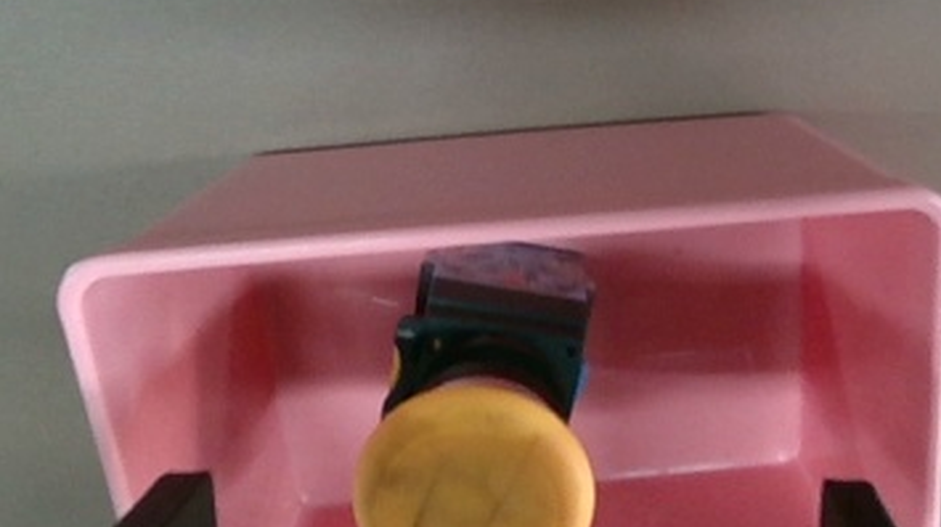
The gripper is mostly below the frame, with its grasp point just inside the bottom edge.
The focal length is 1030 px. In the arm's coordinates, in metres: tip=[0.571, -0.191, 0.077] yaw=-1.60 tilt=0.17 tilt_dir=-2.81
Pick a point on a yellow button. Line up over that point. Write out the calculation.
Yellow button: at (473, 485)
Spot straight below the gripper: (527, 503)
Offset right in the image ≈ -0.009 m
Offset up in the image ≈ 0.004 m
Image right, in the arm's axes = (cos(yaw), sin(yaw)) = (cos(-1.60), sin(-1.60)) = (-0.029, -1.000)
Image up, in the arm's axes = (-sin(yaw), cos(yaw)) = (1.000, -0.029)
Move = offset right × image right + offset up × image up = -0.009 × (-0.029, -1.000) + 0.004 × (1.000, -0.029) = (0.004, 0.009) m
Target = tip + move = (0.571, -0.191) + (0.004, 0.009) = (0.575, -0.182) m
Length of the move = √(0.004² + 0.009²) = 0.010 m
Already lined up (within 0.02 m)? 0.010 < 0.02, so yes
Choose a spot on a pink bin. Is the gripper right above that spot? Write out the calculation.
Pink bin: at (767, 337)
Spot straight below the gripper: (527, 503)
Offset right in the image ≈ 0.058 m
Offset up in the image ≈ -0.015 m, after correcting for the viewing angle (in raw pixels, the point is above the landing spot)
Image right, in the arm's axes = (cos(yaw), sin(yaw)) = (cos(-1.60), sin(-1.60)) = (-0.029, -1.000)
Image up, in the arm's axes = (-sin(yaw), cos(yaw)) = (1.000, -0.029)
Move = offset right × image right + offset up × image up = 0.058 × (-0.029, -1.000) + (-0.015) × (1.000, -0.029) = (-0.017, -0.058) m
Target = tip + move = (0.571, -0.191) + (-0.017, -0.058) = (0.554, -0.249) m
Length of the move = √((-0.017)² + (-0.058)²) = 0.060 m
Lined up (within 0.02 m)? 0.060 ≥ 0.02, so no
